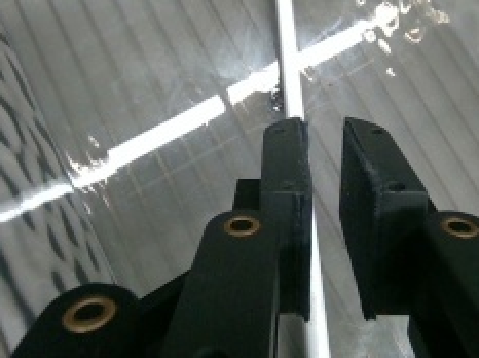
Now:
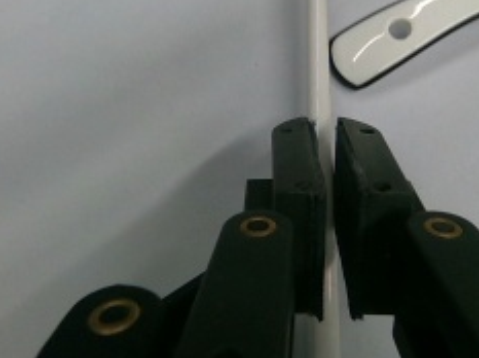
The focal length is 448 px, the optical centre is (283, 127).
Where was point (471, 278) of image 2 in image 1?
on the gripper
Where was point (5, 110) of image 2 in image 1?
out of view
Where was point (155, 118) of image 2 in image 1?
out of view
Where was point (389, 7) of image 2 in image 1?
out of view
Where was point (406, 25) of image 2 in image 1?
out of view
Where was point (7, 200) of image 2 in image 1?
out of view
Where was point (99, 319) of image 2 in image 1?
on the gripper
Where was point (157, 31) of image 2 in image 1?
out of view
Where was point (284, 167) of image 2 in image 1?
on the gripper
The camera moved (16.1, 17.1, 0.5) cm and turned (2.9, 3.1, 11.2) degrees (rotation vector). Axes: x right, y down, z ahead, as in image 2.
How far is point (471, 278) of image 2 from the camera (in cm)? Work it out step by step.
In image 1: it moves with the camera, so can't triangulate
Estimated depth ≈ 6.0 cm
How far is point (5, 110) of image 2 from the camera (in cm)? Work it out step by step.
In image 1: out of view, so can't triangulate
Estimated depth ≈ 12.0 cm
